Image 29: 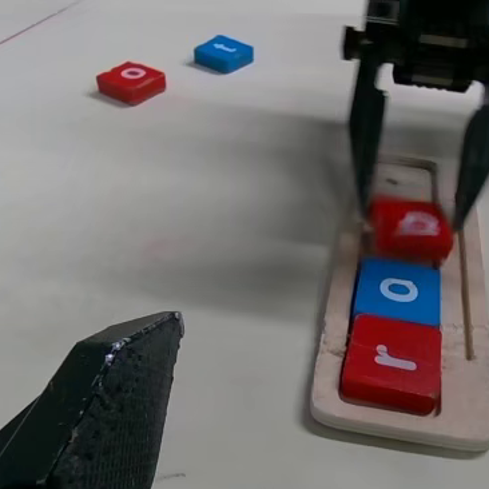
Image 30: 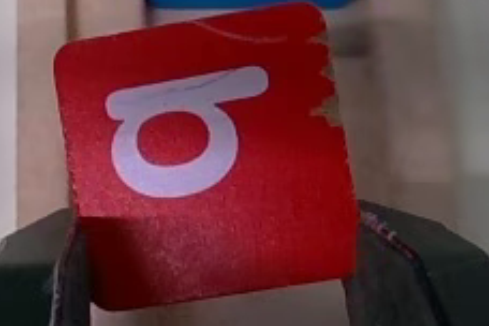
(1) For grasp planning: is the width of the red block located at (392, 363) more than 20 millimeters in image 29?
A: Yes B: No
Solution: A
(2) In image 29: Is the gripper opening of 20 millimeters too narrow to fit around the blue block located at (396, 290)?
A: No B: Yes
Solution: B
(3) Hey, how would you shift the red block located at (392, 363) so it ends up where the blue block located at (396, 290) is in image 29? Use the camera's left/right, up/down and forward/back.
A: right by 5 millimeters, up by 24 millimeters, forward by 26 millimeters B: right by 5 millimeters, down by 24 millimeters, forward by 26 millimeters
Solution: A
